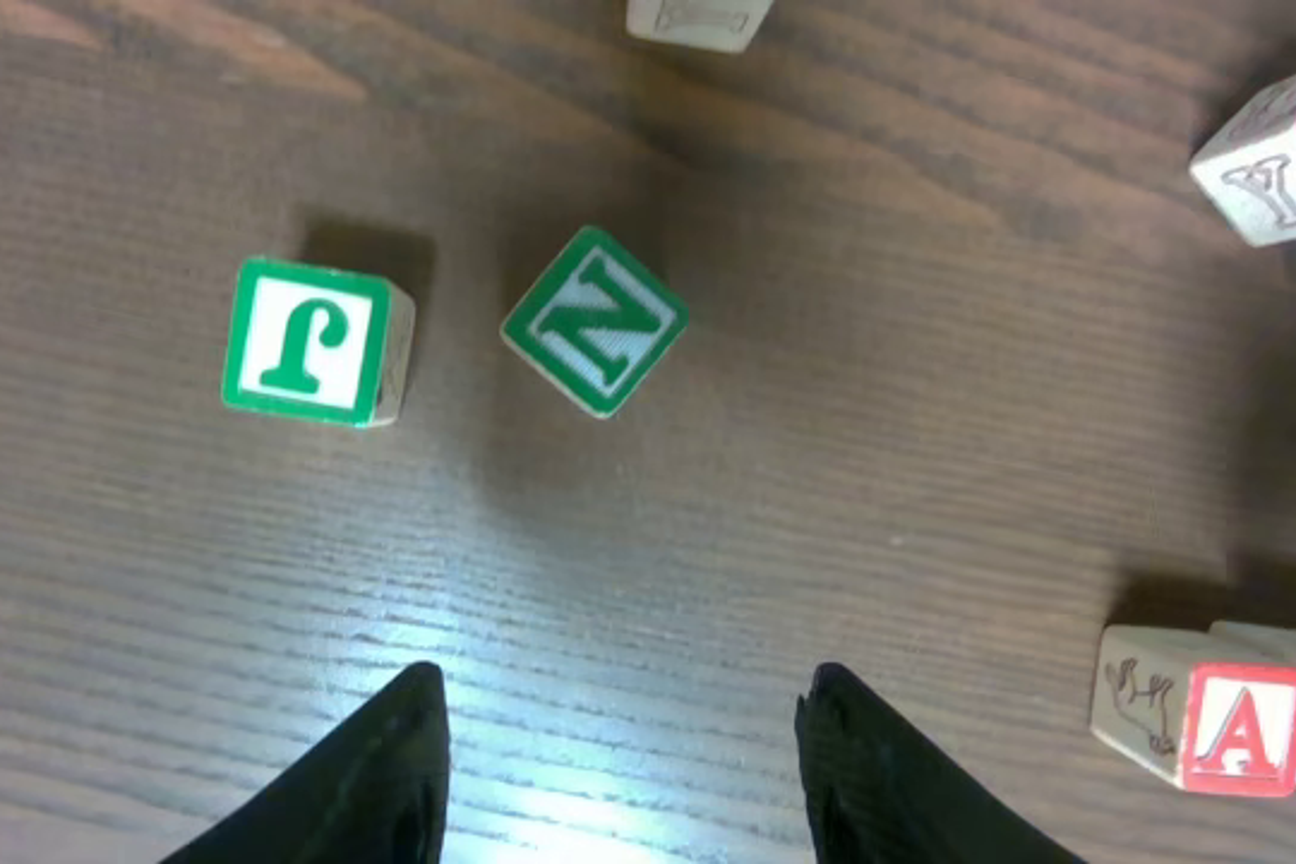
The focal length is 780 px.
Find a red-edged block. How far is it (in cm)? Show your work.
Location: (1249, 699)
Endpoints: (1240, 795), (1251, 666)
Size in pixels = √((1251 - 1240)² + (795 - 666)²) = 129 px
Actual size ≈ 3.0 cm
Distance = focal length × actual size / size in pixels = 780 × 3.0 / 129 = 18.1 cm
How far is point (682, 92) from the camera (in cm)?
18.9
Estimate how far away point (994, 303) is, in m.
0.199
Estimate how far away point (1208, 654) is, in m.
0.181
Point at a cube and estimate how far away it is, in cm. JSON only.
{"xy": [1287, 169], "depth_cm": 18.0}
